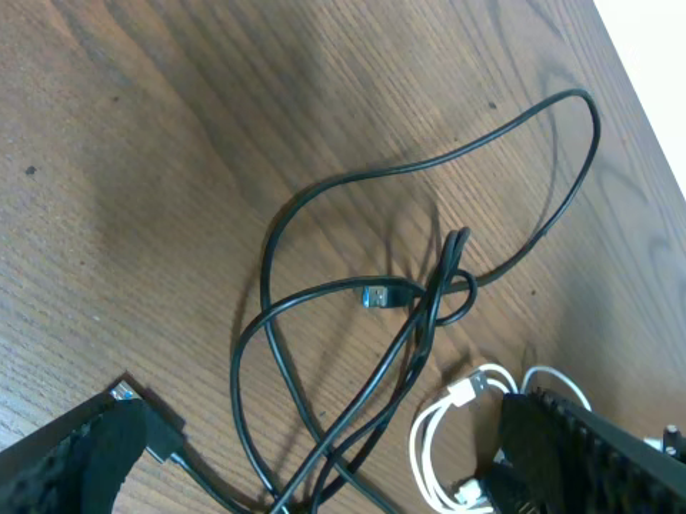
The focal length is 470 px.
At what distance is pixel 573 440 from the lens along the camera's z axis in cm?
7.6

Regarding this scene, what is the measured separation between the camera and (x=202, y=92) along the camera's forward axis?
0.213 meters

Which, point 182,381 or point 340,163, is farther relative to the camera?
point 340,163

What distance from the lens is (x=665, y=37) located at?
1.345ft

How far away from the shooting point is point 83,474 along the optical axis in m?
0.077

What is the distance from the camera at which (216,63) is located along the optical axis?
21.6cm

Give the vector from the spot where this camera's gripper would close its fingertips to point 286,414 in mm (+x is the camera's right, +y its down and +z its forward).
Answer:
(-25, 50, 149)

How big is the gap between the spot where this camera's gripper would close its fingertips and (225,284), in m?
0.138

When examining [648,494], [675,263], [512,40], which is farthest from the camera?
[675,263]

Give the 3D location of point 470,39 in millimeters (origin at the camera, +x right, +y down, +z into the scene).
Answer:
(87, -149, 320)

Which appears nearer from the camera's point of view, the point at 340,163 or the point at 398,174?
the point at 340,163

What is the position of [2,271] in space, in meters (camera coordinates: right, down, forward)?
(-0.130, 0.006, 0.170)

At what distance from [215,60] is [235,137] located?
3.6cm

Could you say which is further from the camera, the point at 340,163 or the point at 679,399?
the point at 679,399

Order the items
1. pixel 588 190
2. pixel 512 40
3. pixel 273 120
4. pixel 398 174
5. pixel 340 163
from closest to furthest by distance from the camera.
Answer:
1. pixel 273 120
2. pixel 340 163
3. pixel 398 174
4. pixel 512 40
5. pixel 588 190

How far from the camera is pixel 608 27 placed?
16.78 inches

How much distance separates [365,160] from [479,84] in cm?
11.9

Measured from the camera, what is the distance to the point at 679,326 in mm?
532

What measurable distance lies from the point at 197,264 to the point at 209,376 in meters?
0.054

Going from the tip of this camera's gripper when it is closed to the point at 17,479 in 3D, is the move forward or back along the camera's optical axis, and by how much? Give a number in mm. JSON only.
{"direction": "back", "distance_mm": 36}

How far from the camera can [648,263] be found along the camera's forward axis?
0.483 m

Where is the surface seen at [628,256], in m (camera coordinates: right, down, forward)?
(0.276, -0.001, 0.458)

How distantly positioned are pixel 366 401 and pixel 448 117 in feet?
0.617

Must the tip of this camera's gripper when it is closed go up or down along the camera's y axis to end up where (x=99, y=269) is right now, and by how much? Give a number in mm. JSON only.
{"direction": "up", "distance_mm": 29}

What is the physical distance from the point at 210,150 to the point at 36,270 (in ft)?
0.294

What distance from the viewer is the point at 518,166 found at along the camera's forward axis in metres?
0.353

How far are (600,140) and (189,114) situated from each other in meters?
0.371
